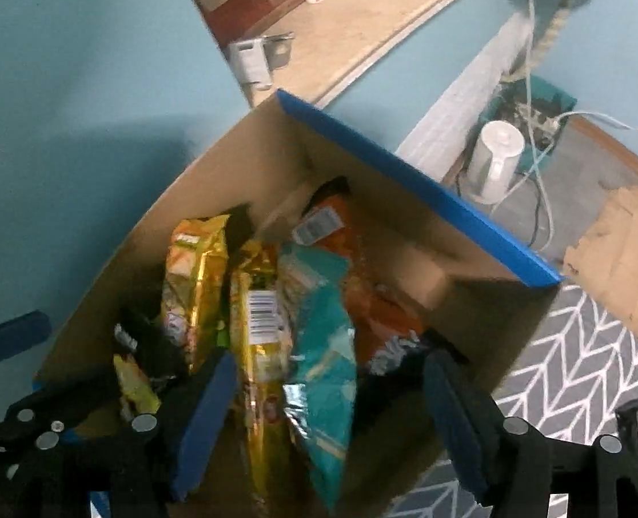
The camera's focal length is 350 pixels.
> Please tell me the depth of the spot at pixel (429,384) as seen from the camera. Report lengths in metres. No need to be exact. Tell me briefly.
Its depth is about 0.10 m.
> Which one is deeper in the image, the spot at pixel (195,285) or the spot at pixel (59,320)? Tell me briefly.
The spot at pixel (59,320) is the more distant one.
> Do you think the spot at pixel (187,343) or the spot at pixel (231,222) is closer to the camera? Tell me briefly.
The spot at pixel (187,343), by the look of it.
